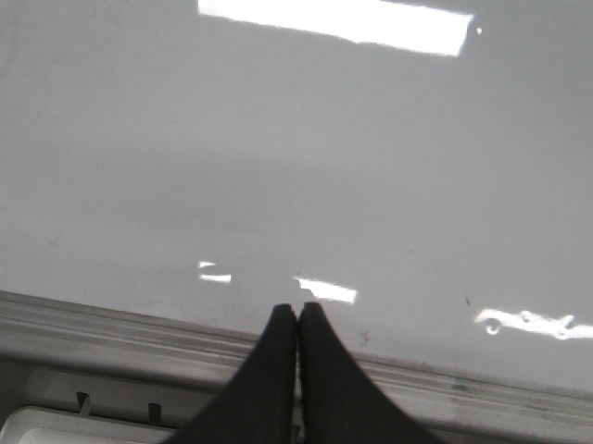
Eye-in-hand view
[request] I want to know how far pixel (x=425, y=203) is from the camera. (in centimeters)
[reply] about 16.5 cm
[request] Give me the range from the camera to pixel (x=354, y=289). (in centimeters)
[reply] about 16.2 cm
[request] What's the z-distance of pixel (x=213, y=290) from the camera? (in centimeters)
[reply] about 15.8 cm
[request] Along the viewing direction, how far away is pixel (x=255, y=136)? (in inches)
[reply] about 6.4 in
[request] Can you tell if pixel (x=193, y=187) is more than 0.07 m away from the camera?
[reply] yes
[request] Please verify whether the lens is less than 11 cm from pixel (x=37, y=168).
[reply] no
